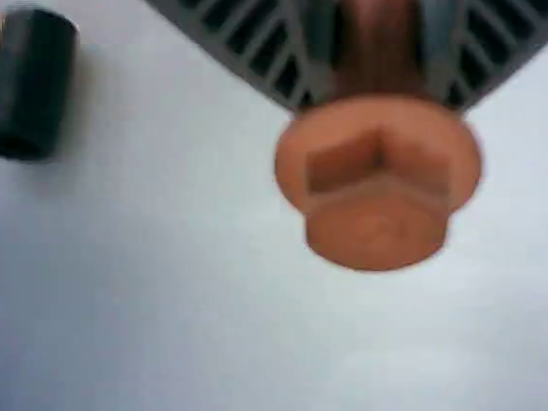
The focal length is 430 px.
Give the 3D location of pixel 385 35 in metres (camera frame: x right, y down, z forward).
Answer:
(0.019, -0.029, 0.076)

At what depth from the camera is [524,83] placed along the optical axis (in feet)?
0.616

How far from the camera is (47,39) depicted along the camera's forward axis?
15.7 cm

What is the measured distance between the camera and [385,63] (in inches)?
2.83

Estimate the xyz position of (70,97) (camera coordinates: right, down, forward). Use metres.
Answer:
(-0.082, -0.044, 0.173)

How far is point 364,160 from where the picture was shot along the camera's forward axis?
66mm

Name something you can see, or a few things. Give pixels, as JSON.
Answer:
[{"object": "bolt", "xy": [378, 179]}]

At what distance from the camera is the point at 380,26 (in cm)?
7.7

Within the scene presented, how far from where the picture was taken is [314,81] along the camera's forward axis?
0.072 metres

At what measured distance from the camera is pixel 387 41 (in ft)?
0.246

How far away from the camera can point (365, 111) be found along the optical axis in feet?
0.214
